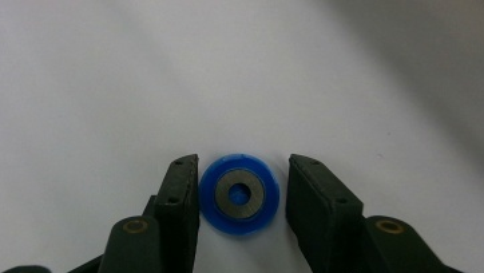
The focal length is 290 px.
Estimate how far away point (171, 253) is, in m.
0.072
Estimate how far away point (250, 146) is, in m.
0.115
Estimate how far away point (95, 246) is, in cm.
11.4
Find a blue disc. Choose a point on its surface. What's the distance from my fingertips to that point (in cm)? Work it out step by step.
Where the fingertips would meet: at (241, 177), depth ≈ 11.2 cm
Blue disc: at (249, 197), depth ≈ 9.0 cm
Ahead = object depth - fingertip depth = 9.0 - 11.2 = -2.2 cm
Right of the fingertips ≈ 0.1 cm
Down from the fingertips ≈ 0.5 cm
Straight-line distance = √(ahead² + right² + down²) = √((-2.2)² + 0.1² + 0.5²) = 2.3 cm
